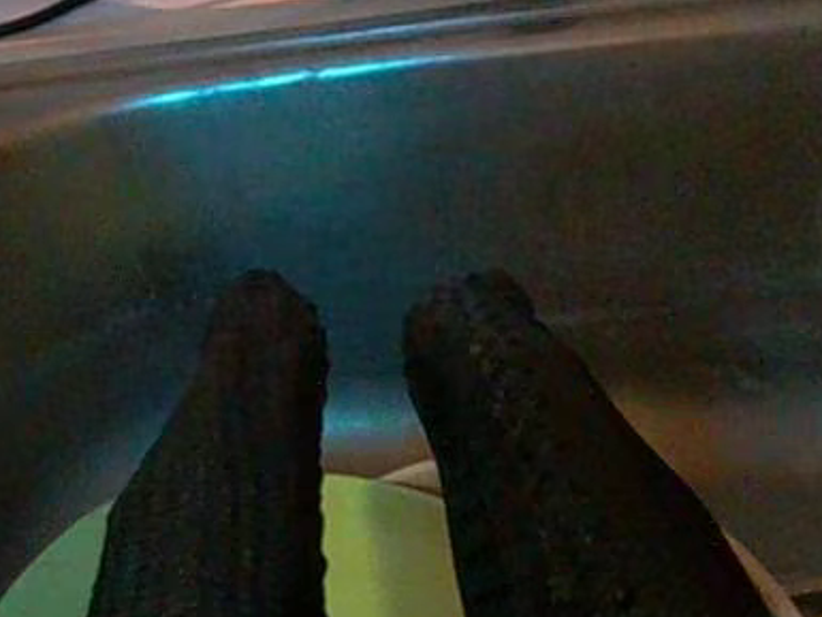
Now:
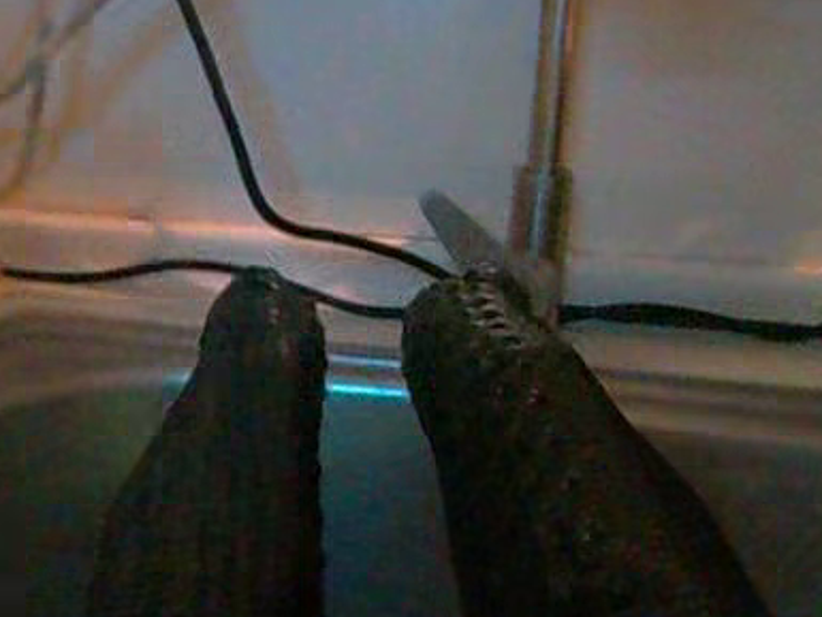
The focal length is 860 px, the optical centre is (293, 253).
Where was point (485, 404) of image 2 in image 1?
on the gripper
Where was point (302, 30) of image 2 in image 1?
out of view
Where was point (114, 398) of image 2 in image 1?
[70, 142]
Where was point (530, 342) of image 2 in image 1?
on the gripper
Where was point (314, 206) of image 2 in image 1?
out of view
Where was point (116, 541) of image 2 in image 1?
on the gripper
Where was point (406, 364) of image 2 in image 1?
on the gripper
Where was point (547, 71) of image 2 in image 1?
out of view
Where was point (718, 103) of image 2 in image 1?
out of view
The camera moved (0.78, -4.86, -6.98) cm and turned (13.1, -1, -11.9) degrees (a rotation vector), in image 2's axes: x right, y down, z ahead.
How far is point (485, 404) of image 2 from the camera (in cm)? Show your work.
Match in image 1: it moves with the camera, so can't triangulate
Depth by eye ≈ 7.6 cm
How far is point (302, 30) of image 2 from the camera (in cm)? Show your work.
Match in image 1: out of view, so can't triangulate
Depth by eye ≈ 41.8 cm
